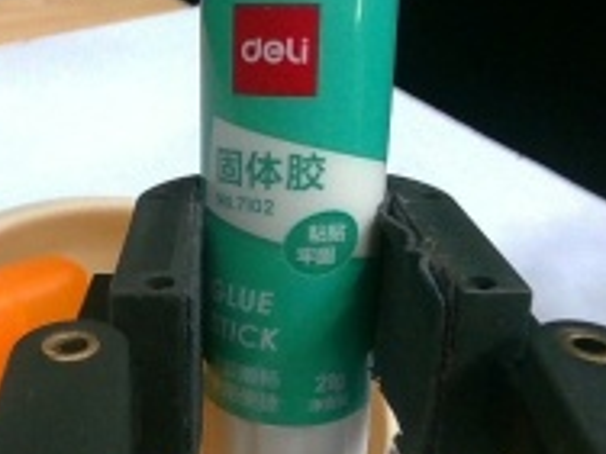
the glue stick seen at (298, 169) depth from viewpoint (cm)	8.6
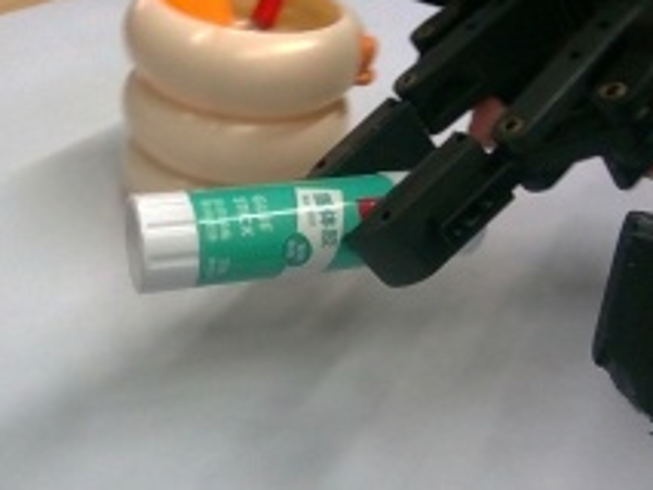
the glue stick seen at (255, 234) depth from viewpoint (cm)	16.3
